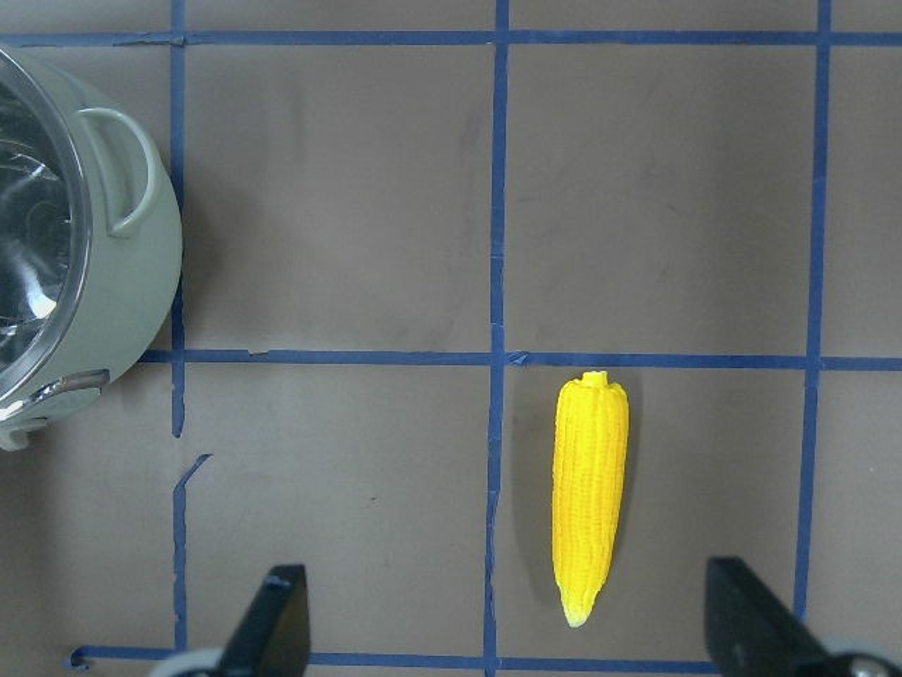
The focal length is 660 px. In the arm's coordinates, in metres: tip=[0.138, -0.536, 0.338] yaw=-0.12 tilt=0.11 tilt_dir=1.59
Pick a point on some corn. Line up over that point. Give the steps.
Corn: pixel (594, 409)
Going straight down, the gripper lands at: (481, 419)
Gap right in the image ≈ 0.077 m
Gap up in the image ≈ 0.010 m
Image right, in the arm's axes = (cos(yaw), sin(yaw)) = (cos(-0.12), sin(-0.12)) = (0.993, -0.120)
Image up, in the arm's axes = (-sin(yaw), cos(yaw)) = (0.120, 0.993)
Move = gap right × image right + gap up × image up = 0.077 × (0.993, -0.120) + 0.010 × (0.120, 0.993) = (0.078, 0.001) m
Goal = tip + move = (0.138, -0.536) + (0.078, 0.001) = (0.216, -0.535) m
Distance to move = √(0.078² + 0.001²) = 0.078 m
Lined up before the move (within 0.02 m)? 0.078 ≥ 0.02, so no
